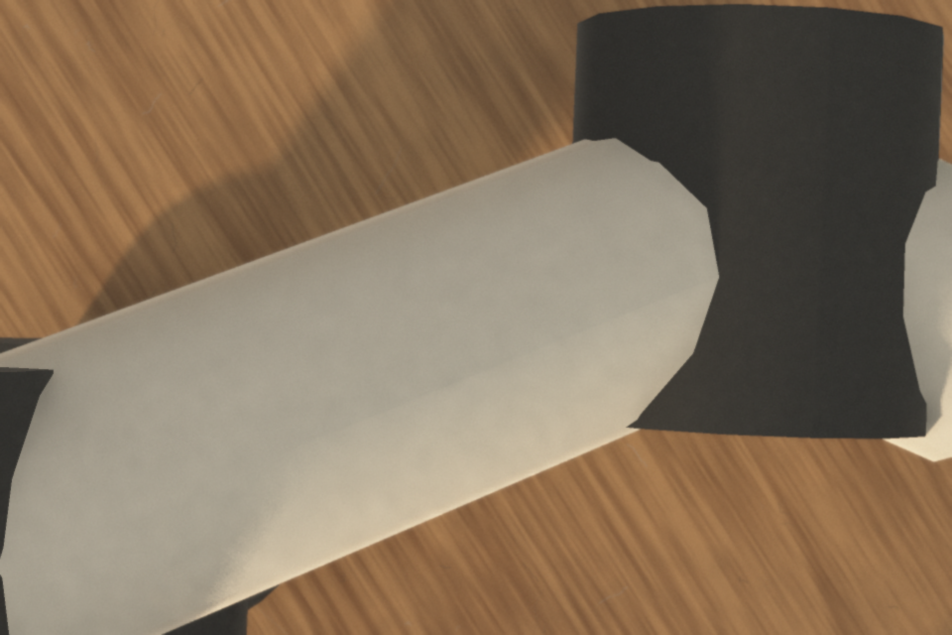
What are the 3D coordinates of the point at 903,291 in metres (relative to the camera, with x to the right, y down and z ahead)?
(0.106, -0.006, 0.522)

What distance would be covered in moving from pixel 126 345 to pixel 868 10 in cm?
45.4

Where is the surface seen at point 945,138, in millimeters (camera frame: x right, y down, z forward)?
(186, -71, 840)

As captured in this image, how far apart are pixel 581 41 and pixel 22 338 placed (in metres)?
0.248

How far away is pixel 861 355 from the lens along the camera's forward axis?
514 millimetres

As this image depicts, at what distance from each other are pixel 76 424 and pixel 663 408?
14.4 centimetres

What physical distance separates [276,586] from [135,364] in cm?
35.6

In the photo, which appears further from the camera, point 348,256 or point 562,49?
point 562,49

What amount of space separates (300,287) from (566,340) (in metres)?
0.063

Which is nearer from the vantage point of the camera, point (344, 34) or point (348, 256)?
point (348, 256)

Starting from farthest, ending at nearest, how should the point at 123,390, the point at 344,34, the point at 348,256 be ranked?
the point at 344,34 → the point at 348,256 → the point at 123,390

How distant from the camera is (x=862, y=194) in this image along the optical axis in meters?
0.513

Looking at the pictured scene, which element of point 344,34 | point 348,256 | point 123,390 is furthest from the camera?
point 344,34

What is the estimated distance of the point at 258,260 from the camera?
50.8cm

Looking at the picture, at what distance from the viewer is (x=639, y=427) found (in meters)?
0.518

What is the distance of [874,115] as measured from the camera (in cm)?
51.4

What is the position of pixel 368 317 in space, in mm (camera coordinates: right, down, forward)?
(-24, 0, 481)

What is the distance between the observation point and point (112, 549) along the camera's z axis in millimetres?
455

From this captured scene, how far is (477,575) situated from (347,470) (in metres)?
0.373

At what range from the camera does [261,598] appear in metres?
0.810

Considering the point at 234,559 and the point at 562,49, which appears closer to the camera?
the point at 234,559

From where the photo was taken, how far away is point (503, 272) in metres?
0.493

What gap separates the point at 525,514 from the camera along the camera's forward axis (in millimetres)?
842
